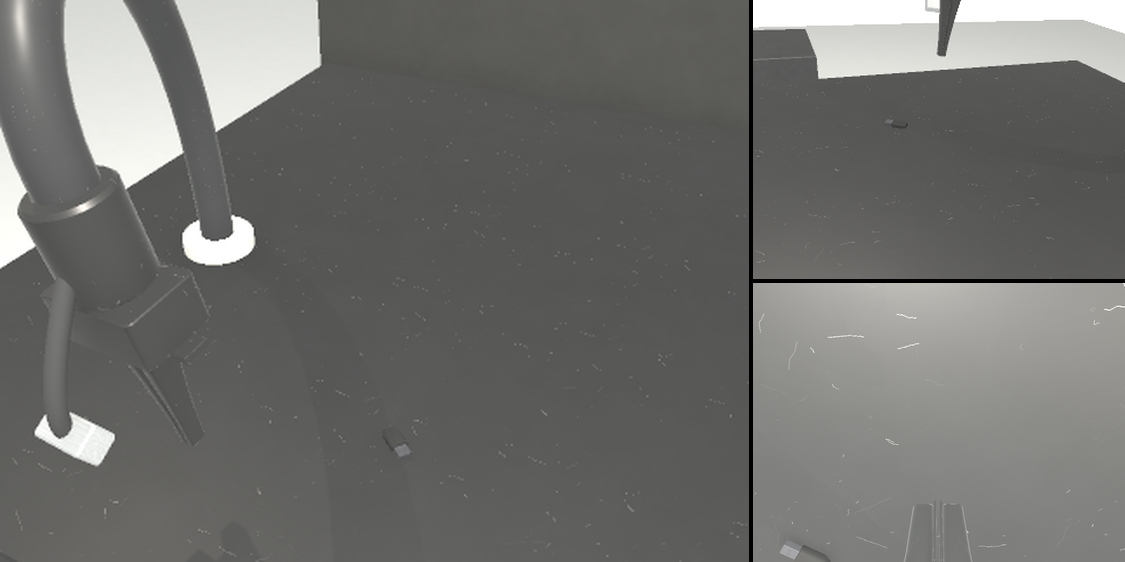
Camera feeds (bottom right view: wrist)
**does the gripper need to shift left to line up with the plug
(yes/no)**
yes

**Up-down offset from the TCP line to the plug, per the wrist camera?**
A correction of 4.6 in down.

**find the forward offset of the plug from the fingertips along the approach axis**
3.7 in from the fingertips.

